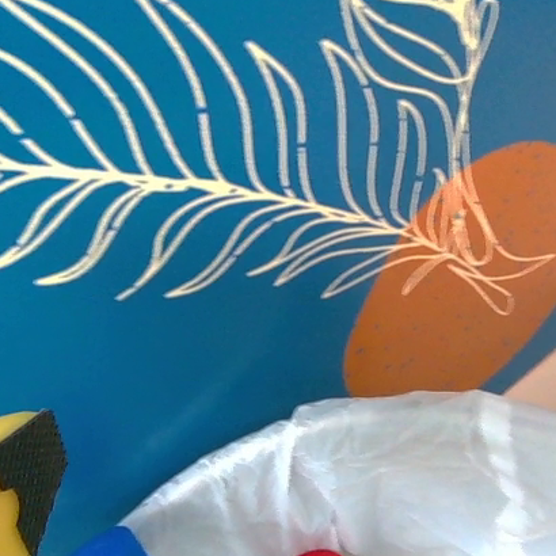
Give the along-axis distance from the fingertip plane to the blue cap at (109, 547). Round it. 4 centimeters.
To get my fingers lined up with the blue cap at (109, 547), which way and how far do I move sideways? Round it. Left by 7 centimeters.
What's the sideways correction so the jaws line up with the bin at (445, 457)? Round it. Right by 5 centimeters.
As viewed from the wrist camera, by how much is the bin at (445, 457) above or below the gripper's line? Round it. Down by 8 centimeters.
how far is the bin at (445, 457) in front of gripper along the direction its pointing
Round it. 7 centimeters.
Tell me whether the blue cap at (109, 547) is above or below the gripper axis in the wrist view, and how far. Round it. Down by 10 centimeters.
